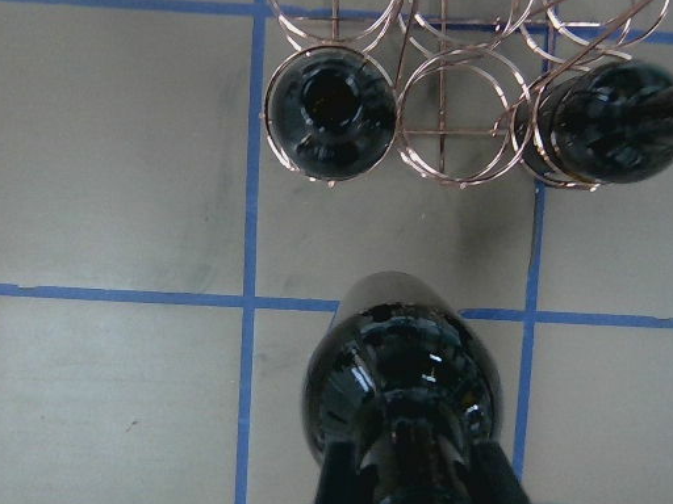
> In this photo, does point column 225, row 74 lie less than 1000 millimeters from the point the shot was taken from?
yes
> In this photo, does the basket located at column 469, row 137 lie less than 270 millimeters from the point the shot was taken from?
no
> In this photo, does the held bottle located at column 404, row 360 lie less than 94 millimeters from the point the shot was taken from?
no
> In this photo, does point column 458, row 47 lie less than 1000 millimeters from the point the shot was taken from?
yes
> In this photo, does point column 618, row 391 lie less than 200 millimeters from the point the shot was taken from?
no
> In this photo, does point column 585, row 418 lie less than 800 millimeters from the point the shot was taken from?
yes
